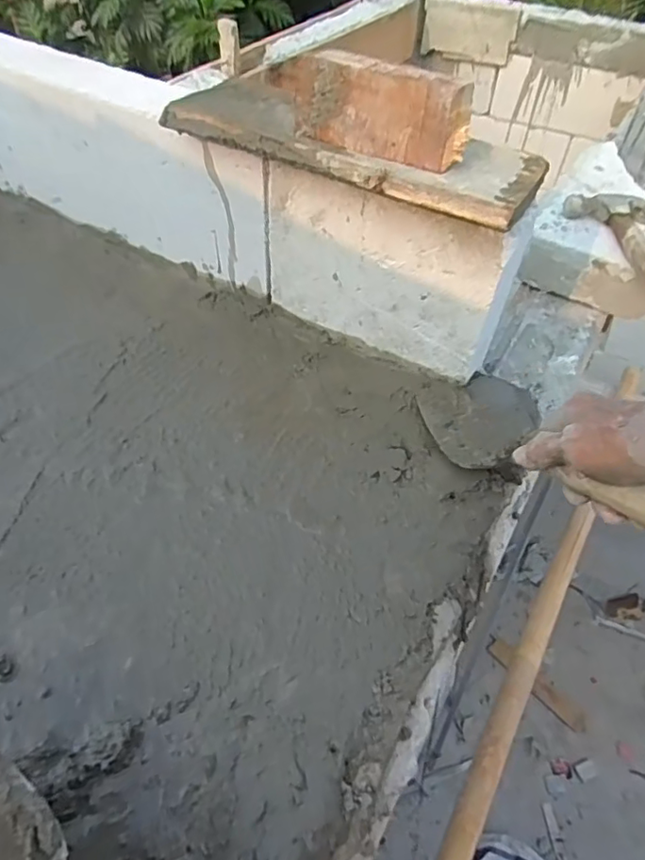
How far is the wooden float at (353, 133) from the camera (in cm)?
45.2
